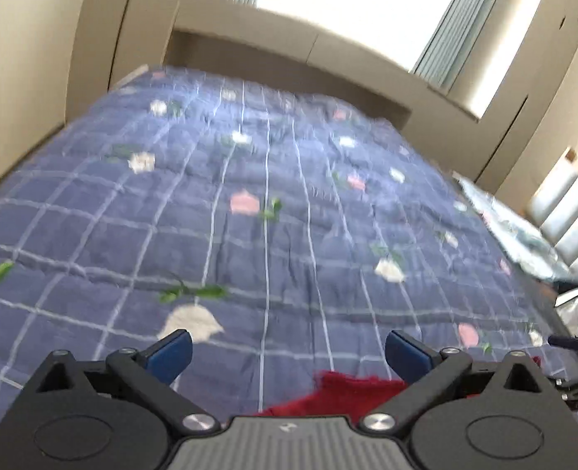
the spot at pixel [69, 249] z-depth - 23 cm
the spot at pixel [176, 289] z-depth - 25 cm
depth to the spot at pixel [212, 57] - 155 cm
